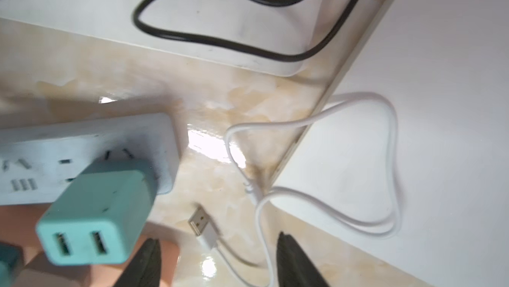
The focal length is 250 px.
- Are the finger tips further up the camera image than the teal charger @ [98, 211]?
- No.
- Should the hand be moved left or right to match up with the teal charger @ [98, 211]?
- Left, judging by the image.
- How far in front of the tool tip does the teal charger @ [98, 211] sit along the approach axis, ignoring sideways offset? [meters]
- 0.020 meters forward.
